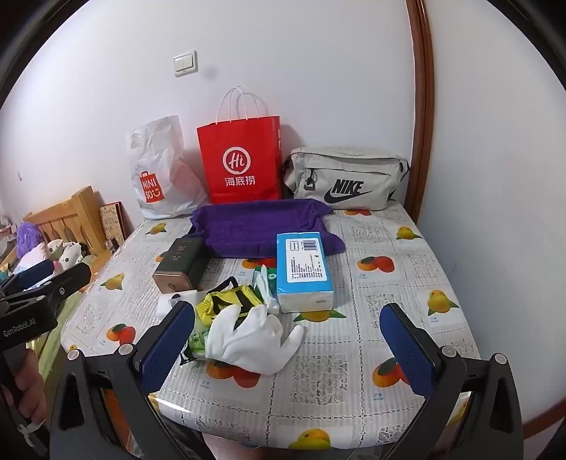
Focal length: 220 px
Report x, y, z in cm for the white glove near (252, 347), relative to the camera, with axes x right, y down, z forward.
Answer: [-4.8, 14.4, 26.8]
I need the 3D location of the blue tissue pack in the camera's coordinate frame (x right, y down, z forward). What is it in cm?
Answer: [2.6, 5.9, 35.0]
